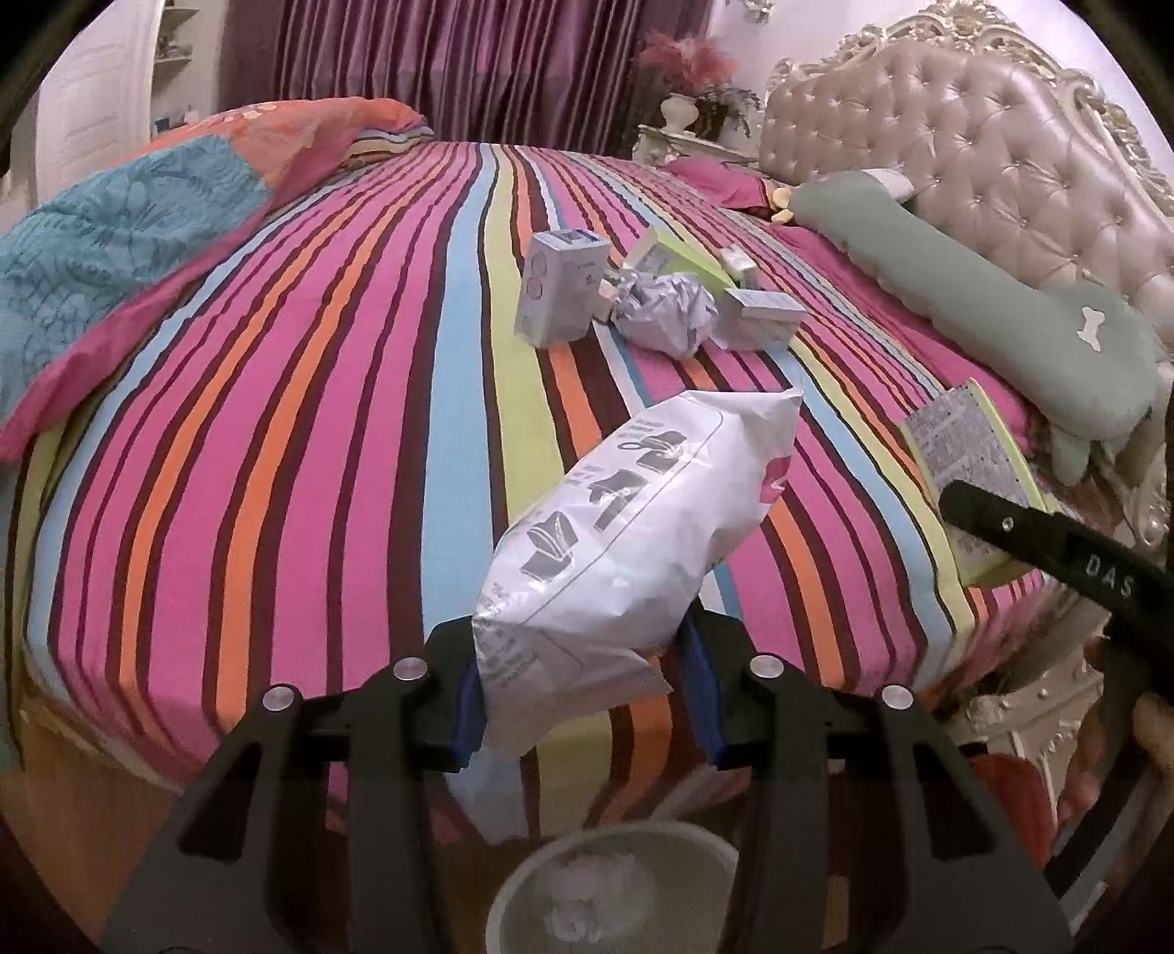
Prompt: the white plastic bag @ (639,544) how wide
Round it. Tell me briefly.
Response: About 4 cm.

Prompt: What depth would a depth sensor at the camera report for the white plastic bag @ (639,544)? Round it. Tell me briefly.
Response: Estimated at 8 cm.

